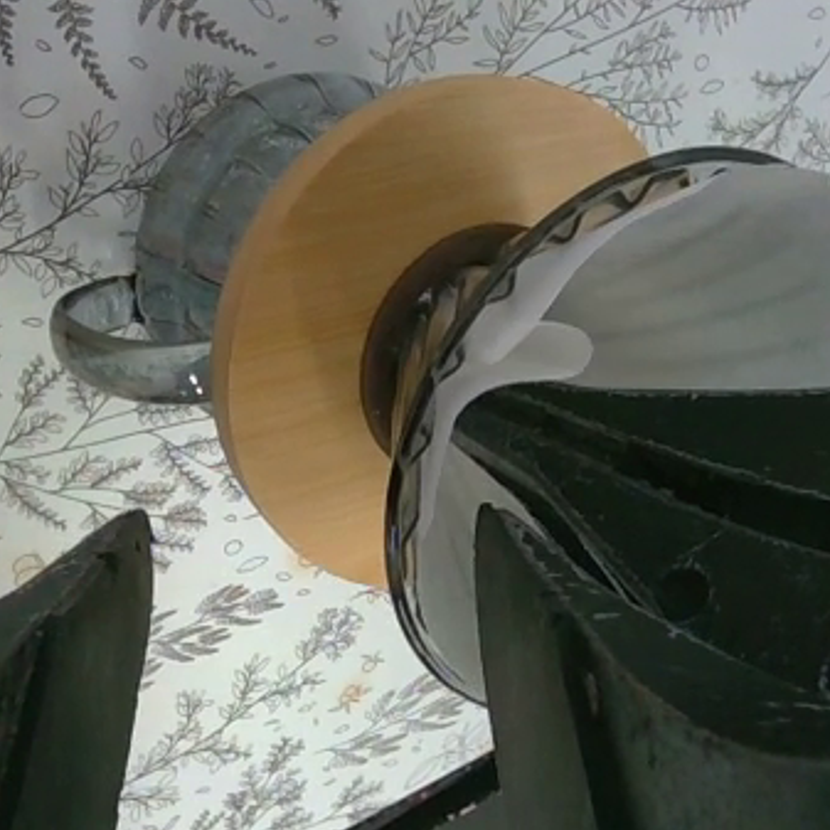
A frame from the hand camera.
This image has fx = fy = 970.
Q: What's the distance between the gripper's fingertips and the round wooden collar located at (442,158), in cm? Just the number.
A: 9.3
